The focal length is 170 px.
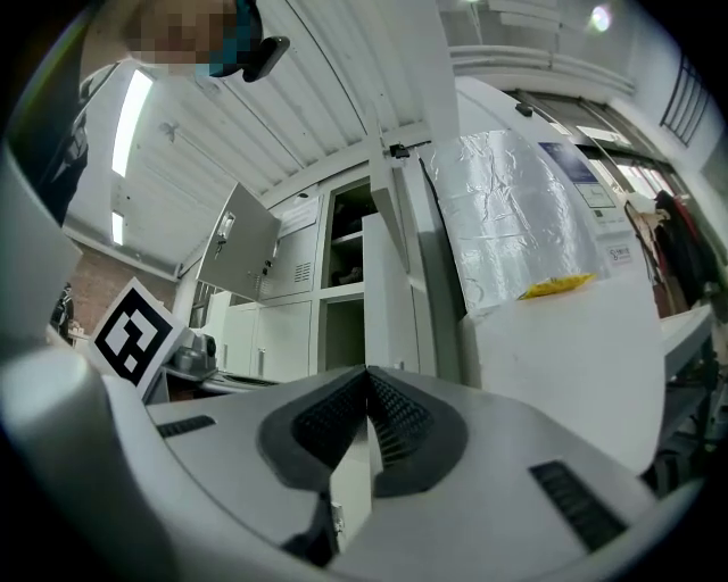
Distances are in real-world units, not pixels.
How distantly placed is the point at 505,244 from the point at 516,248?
31 millimetres

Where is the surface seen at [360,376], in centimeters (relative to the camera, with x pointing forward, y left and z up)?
(9.7, 0.5, -5.5)

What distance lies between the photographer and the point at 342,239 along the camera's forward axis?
0.600 metres

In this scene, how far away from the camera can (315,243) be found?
570 millimetres

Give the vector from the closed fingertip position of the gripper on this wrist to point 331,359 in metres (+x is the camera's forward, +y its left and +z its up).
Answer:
(0.396, 0.105, -0.175)

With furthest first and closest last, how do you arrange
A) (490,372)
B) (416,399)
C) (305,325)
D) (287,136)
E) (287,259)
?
(287,136)
(287,259)
(305,325)
(490,372)
(416,399)

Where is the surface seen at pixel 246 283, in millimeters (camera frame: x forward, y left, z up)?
(571, 456, 9)

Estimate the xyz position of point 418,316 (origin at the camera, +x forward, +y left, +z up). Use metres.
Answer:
(0.368, -0.110, -0.067)

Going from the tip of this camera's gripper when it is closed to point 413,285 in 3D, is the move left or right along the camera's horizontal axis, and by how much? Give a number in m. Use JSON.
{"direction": "right", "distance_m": 0.113}

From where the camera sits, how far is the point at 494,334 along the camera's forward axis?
0.860 feet

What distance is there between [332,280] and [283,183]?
171.9 centimetres

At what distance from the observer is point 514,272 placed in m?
0.337

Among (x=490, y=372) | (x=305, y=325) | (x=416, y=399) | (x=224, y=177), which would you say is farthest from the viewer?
(x=224, y=177)

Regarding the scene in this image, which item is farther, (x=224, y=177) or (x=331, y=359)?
(x=224, y=177)

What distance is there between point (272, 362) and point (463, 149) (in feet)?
3.297

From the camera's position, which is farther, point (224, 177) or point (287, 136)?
point (224, 177)

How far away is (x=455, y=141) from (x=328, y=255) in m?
0.667

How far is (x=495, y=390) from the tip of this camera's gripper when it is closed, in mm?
291

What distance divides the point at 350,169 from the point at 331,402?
1746mm

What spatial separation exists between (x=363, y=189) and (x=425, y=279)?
0.461m

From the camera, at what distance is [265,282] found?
0.627m

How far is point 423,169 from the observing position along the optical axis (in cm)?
53.9

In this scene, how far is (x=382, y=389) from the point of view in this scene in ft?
0.290

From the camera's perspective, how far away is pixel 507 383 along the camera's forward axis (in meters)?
0.226

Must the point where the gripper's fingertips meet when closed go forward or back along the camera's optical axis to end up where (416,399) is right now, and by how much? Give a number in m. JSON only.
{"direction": "back", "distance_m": 0.040}

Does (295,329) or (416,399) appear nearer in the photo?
(416,399)

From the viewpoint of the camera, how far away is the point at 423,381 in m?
0.084
